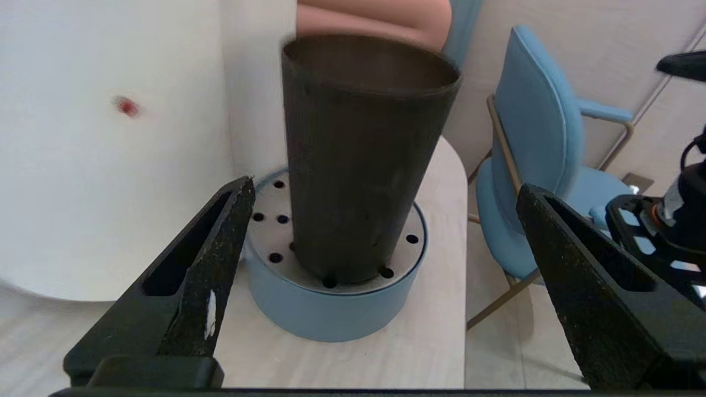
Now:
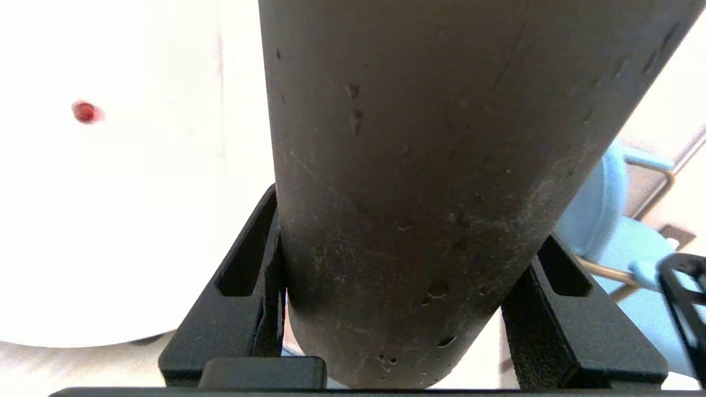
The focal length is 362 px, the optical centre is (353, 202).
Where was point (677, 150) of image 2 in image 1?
[635, 103]
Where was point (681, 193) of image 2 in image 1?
[639, 143]
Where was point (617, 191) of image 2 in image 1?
[575, 145]
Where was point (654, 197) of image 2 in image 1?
[616, 148]
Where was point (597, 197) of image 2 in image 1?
[558, 151]
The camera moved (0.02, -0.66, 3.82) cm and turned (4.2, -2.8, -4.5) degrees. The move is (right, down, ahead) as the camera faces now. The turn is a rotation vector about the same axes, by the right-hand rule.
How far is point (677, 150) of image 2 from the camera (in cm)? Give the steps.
In image 1: (635, 103)
Lens distortion: small
Without the rotation = (635, 103) rotated by (-4.2, 2.8, 4.5) degrees = (666, 151)
Shift in x = 666 - 677 = -11 px
Pixels from centre = 666 - 353 = 313 px
Depth = (focal length × move right - pixels from centre × move ahead) / shift = (362 × 0.02 - 313 × 3.82) / (-11) = (7.24 - 1195.66) / (-11) = -1188.42 / (-11) = 108.0 cm
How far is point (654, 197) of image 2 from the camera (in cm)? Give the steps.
In image 1: (616, 148)
Lens distortion: small
Without the rotation = (616, 148) rotated by (-4.2, 2.8, 4.5) degrees = (645, 195)
Shift in x = 645 - 654 = -9 px, too small to triangulate
Depth by eye ≈ 117.3 cm
